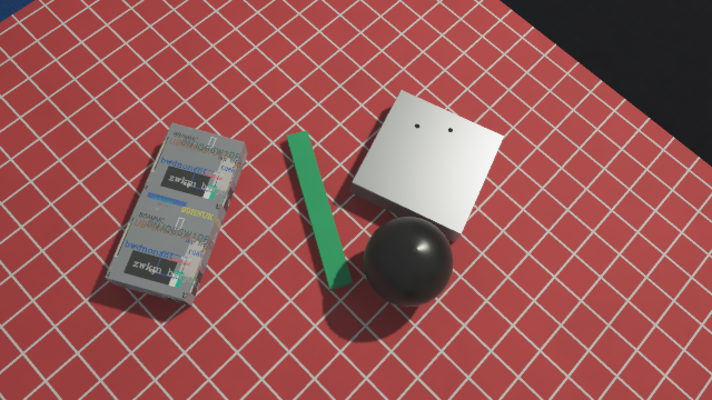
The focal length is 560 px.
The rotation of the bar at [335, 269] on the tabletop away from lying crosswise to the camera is 73 degrees.
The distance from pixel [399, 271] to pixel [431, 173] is 104 mm.
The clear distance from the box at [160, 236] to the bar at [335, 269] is 35 mm.
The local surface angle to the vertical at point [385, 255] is 52 degrees.
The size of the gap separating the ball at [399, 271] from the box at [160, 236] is 117 mm.
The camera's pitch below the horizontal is 70 degrees.
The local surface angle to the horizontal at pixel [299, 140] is 0 degrees.
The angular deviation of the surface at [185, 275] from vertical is 90 degrees.
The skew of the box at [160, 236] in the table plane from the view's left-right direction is 75 degrees.
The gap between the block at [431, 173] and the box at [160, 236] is 92 mm.
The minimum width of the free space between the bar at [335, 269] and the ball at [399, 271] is 15 mm.
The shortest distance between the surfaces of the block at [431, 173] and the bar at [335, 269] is 21 mm.
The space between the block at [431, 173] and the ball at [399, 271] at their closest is 10 mm.
